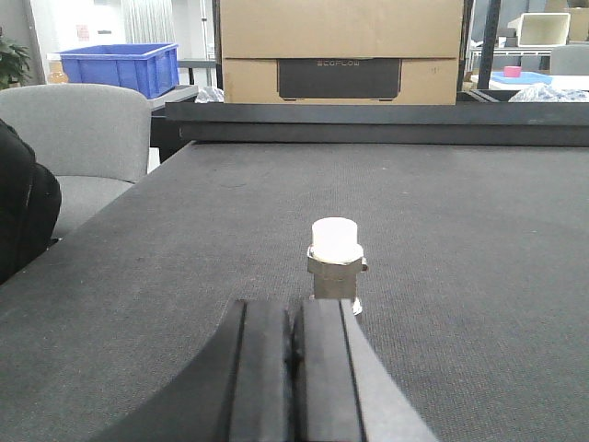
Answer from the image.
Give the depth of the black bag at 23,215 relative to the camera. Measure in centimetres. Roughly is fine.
roughly 46 centimetres
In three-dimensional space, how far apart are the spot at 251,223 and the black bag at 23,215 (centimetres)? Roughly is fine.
roughly 24 centimetres
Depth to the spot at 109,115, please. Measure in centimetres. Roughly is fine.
roughly 126 centimetres
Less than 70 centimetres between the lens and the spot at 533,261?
yes
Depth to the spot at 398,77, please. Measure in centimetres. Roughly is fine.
roughly 84 centimetres
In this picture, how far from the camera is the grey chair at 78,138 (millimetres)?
roughly 1293 millimetres
